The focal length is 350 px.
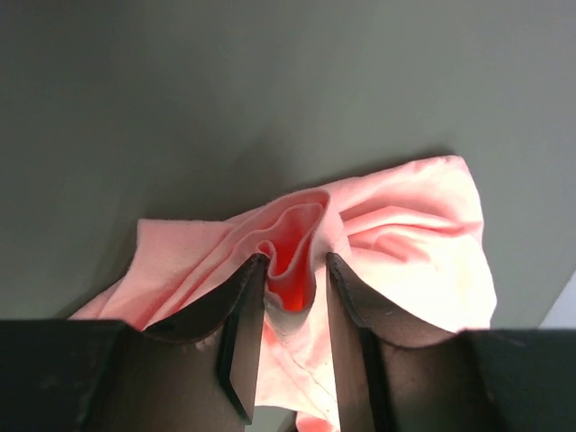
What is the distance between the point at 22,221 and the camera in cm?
11.0

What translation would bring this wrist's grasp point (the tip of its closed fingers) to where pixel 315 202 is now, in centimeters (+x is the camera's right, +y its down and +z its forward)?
(0.9, -2.5, 0.4)

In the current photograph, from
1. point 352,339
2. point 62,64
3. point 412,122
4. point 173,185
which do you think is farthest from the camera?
point 412,122

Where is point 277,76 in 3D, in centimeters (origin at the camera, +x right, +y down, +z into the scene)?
(-0.6, -5.6, 14.1)

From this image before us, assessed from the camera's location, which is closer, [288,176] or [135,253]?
[135,253]

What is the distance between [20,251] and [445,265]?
24.6 centimetres

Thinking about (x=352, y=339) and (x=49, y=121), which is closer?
(x=352, y=339)

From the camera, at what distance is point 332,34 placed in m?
0.148

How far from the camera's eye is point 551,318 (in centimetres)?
73.7

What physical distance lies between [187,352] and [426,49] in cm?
19.3

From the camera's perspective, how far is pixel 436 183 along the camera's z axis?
0.227 metres

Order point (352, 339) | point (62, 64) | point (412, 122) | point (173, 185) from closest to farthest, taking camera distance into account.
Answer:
point (352, 339) < point (62, 64) < point (173, 185) < point (412, 122)

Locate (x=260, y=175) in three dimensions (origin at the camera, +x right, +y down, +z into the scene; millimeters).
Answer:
(-14, -18, 156)

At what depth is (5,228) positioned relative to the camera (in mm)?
108

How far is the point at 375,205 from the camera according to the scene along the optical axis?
20.4 cm

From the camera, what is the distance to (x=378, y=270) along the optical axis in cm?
20.1

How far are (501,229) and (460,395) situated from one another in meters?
0.372

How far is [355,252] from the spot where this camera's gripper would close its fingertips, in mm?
52

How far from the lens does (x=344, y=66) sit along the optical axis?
0.517ft

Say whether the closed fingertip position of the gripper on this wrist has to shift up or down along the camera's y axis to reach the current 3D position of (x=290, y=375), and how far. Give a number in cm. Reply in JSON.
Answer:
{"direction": "down", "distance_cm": 7.4}

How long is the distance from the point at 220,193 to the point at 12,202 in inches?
2.75

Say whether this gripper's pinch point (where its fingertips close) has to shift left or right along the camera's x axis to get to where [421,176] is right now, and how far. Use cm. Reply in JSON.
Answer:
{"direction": "right", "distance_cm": 7.9}

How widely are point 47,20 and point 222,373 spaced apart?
0.338 feet

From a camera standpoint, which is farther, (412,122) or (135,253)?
(412,122)

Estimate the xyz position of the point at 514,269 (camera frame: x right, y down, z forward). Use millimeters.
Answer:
(275, 66, 432)

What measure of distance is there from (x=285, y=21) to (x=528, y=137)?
0.267m

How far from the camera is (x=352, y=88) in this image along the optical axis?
166 mm
